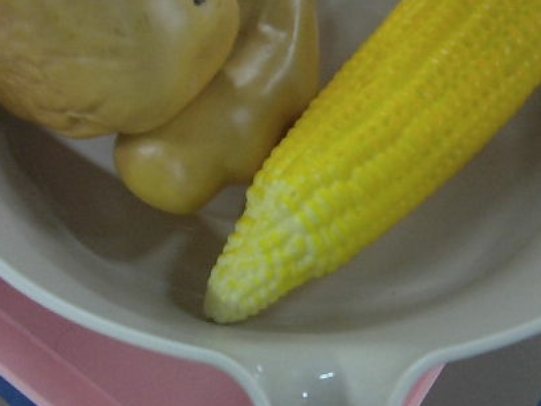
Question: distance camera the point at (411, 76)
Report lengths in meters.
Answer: 0.156 m

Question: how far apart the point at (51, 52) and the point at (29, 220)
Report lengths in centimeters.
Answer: 4.7 cm

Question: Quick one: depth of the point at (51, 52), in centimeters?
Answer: 15.0 cm

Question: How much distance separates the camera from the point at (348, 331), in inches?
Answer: 6.1 in

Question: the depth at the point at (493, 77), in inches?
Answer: 6.2 in

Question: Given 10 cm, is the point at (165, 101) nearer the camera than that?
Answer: no

